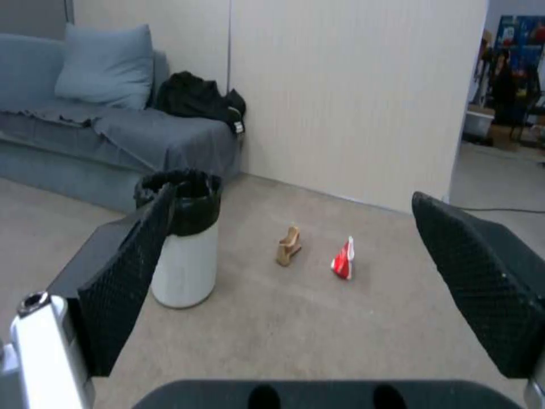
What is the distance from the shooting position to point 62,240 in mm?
1056

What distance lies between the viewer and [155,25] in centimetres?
185.1

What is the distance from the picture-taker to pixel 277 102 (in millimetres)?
1679

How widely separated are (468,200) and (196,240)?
1805 mm

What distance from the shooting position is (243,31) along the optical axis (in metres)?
1.669

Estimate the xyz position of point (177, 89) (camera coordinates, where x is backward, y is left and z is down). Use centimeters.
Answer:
(-168.4, 58.7, -53.4)

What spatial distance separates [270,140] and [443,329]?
1.214 metres

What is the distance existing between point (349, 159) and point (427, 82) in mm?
477

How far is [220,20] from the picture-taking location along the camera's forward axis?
1.697 meters

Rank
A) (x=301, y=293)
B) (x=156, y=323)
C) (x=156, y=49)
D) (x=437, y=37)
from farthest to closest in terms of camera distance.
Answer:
(x=156, y=49) > (x=437, y=37) > (x=301, y=293) > (x=156, y=323)

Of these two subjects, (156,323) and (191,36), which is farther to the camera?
(191,36)

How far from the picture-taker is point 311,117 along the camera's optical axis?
1.620 meters

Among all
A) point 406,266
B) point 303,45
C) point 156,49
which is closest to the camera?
point 406,266

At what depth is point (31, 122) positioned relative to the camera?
4.157 feet

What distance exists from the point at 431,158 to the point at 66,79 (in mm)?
2153

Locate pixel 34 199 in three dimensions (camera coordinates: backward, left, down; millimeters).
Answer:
(-1312, 1146, -27)

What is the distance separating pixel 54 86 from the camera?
1.779 m

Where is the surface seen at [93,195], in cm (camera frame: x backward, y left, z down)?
(-130.1, 85.0, -3.8)

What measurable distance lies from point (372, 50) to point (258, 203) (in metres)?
0.841

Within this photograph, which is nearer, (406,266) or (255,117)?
(406,266)

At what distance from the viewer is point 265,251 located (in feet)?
3.614

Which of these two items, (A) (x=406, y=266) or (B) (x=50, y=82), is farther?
(B) (x=50, y=82)

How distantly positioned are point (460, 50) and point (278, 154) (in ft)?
3.318
